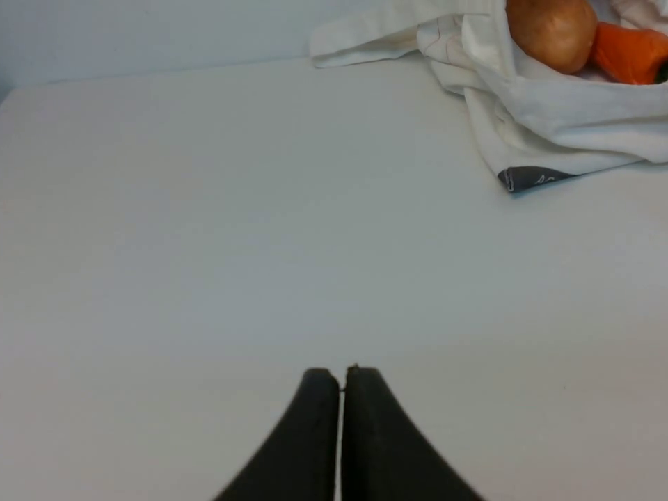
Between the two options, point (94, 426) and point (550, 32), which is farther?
point (550, 32)

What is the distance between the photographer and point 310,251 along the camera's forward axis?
13.61 inches

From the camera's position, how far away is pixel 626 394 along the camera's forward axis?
0.858 ft

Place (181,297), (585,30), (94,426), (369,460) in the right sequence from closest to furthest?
(369,460), (94,426), (181,297), (585,30)

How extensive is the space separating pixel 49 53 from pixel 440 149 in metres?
0.341

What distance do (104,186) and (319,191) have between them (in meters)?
0.143

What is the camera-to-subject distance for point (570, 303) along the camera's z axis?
301mm

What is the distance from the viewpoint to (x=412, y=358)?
0.934 ft

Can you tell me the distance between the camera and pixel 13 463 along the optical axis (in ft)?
0.855

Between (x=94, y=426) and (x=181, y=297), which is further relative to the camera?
(x=181, y=297)

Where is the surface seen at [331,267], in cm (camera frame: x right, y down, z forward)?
(-0.1, 0.9, 33.5)

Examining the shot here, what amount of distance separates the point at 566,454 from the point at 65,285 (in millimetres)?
261

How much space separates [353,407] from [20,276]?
308 mm

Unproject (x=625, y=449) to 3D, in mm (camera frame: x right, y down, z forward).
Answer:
(112, 77, 243)

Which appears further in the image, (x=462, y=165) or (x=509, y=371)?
(x=462, y=165)

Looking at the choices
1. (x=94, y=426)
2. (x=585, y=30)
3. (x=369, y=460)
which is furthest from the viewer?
(x=585, y=30)

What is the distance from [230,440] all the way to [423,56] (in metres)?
0.363

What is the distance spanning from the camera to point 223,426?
266 millimetres

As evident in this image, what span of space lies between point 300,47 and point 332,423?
478mm

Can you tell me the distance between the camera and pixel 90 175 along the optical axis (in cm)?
42.3

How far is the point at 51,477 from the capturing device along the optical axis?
0.255 m

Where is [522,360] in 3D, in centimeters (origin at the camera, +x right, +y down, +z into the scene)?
(8.3, 4.9, 27.9)

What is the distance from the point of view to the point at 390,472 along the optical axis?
7.9 centimetres
